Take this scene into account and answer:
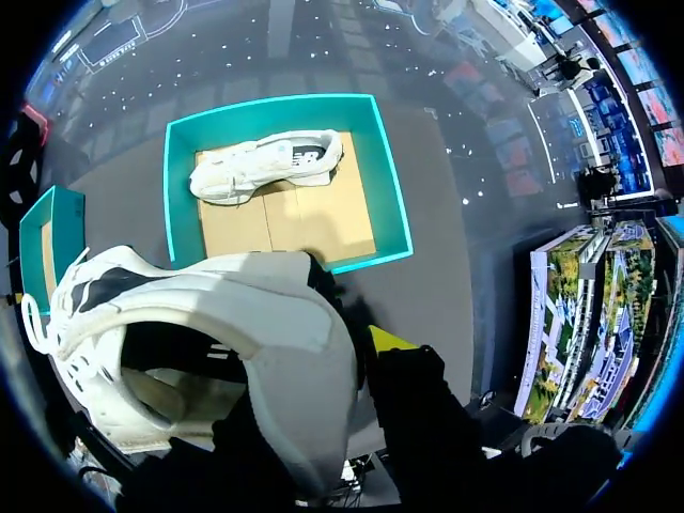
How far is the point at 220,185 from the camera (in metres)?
0.338

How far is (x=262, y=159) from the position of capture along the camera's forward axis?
32.4 centimetres

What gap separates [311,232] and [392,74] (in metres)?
0.539

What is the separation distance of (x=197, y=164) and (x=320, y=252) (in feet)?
1.091

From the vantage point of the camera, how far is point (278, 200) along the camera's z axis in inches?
17.08

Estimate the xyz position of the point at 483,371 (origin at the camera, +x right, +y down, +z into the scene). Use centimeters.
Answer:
(119.0, 109.0, 148.8)

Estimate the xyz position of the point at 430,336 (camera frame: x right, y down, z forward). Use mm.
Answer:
(216, 233, 528)

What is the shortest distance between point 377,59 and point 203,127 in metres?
0.550

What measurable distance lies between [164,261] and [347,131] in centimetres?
50.0

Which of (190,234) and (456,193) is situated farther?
(456,193)

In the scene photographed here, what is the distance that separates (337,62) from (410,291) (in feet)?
2.122

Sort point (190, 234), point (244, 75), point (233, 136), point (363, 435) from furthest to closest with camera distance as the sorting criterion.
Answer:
point (363, 435) → point (244, 75) → point (233, 136) → point (190, 234)

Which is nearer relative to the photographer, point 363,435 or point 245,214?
point 245,214

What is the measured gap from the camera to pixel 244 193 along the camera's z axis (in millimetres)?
381

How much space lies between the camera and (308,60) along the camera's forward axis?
1.511 feet

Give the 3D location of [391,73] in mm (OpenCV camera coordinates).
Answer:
(135, -522, 529)

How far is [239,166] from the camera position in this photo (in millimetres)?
321

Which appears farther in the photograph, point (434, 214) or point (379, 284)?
point (434, 214)

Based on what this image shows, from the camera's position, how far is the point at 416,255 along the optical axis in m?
0.519

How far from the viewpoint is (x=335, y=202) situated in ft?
1.520

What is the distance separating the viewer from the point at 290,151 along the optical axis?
13.38 inches

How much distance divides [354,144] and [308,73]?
0.255 m

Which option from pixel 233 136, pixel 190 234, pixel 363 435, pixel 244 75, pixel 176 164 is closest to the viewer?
pixel 176 164
